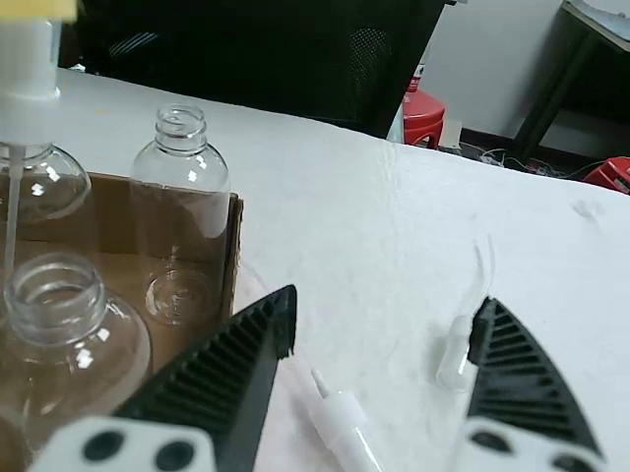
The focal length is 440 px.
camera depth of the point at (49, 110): 14 cm
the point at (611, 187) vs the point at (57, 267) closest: the point at (57, 267)
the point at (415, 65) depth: 52 cm
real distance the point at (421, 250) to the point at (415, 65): 29 cm
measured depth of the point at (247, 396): 9 cm
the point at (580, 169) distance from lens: 192 cm
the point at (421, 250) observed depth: 32 cm
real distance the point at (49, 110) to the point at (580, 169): 216 cm
